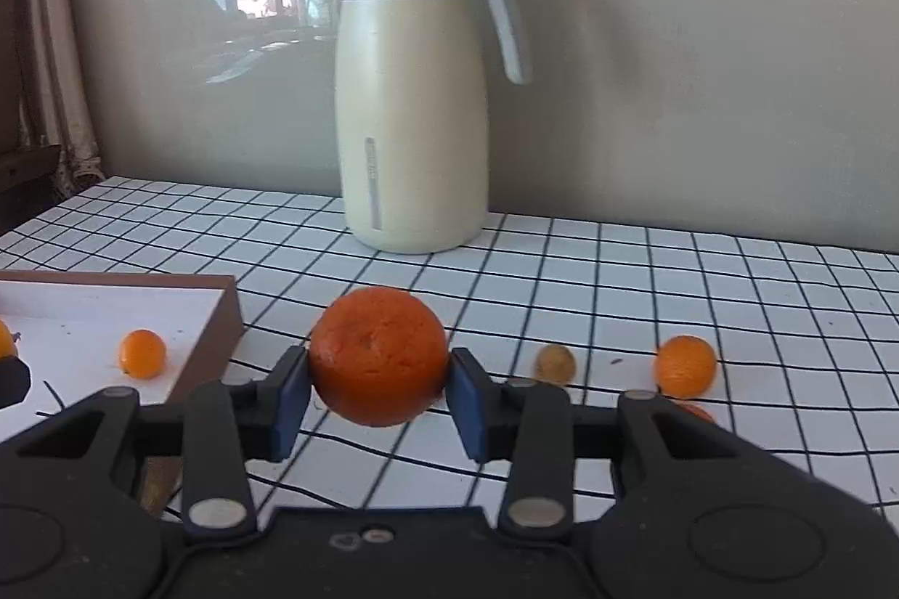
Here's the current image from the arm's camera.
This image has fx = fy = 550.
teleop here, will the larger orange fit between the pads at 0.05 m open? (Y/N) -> Y
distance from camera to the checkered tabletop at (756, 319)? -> Estimated at 0.329 m.
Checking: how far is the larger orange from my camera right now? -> The depth is 0.128 m.
